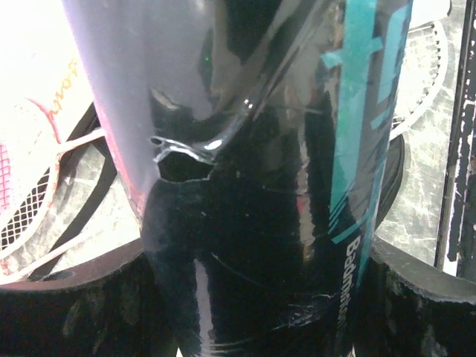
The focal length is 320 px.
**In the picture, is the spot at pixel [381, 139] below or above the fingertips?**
above

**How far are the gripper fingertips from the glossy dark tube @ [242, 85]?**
roughly 10.2 cm

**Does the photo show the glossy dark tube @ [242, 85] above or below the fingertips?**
above

